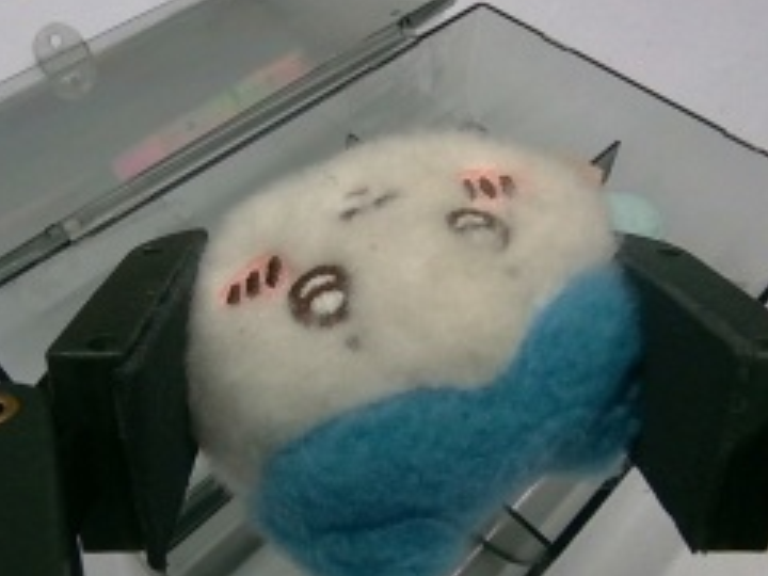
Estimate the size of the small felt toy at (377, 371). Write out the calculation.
Physical span: about 5.6 cm
Edges: (226, 479), (606, 208)
Span in pixels = sqrt((606 - 226)^2 + (479 - 208)^2) = 467 px
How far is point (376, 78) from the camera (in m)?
0.21
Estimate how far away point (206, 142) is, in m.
0.18
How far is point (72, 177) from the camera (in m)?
0.23
